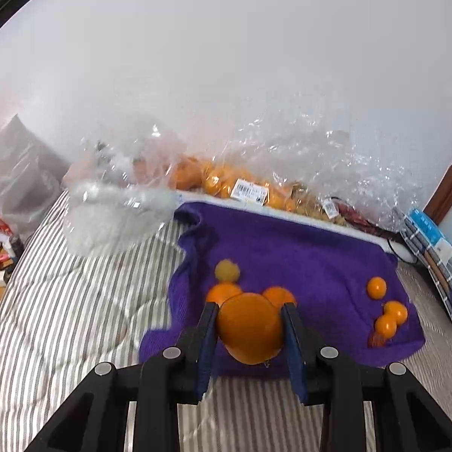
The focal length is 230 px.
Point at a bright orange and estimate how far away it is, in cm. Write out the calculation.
Pixel: (248, 322)
Endpoints: (221, 339), (280, 317)
Size in the image = √((280 - 221)² + (339 - 317)²) = 63 px
Real size ≈ 2.9 cm
Distance = focal length · real size / size in the image = 230 · 2.9 / 63 = 10.6 cm
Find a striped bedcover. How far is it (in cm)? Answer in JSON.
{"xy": [69, 314], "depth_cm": 17.6}
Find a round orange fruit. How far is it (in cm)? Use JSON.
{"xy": [375, 286], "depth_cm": 30.8}
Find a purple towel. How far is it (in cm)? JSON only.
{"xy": [327, 269], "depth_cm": 33.3}
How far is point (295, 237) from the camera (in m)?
0.346
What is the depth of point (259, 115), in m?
0.385
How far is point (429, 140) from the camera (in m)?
0.440
